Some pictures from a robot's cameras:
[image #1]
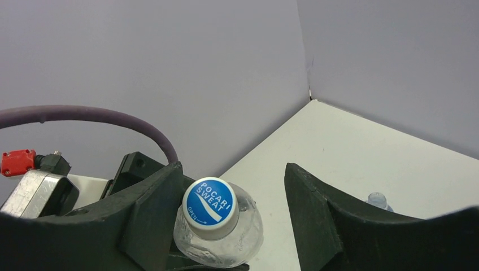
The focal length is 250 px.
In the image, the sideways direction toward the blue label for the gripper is left.
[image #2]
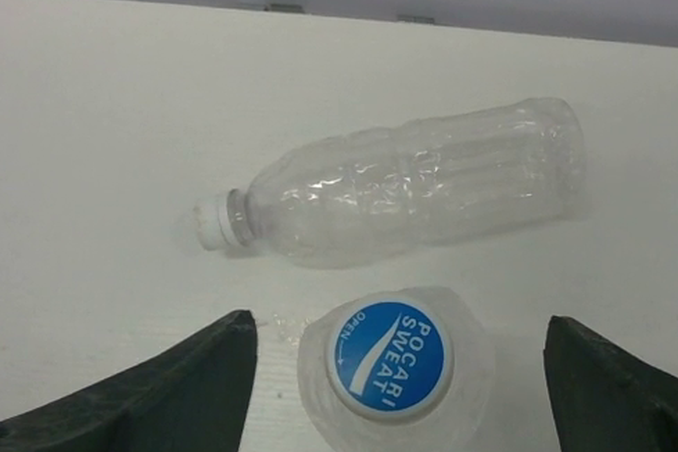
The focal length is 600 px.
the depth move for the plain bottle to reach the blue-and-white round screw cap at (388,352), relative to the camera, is closer
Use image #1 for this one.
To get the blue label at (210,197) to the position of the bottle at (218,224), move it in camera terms 5 millimeters to the right, 13 millimeters down and 6 millimeters back.
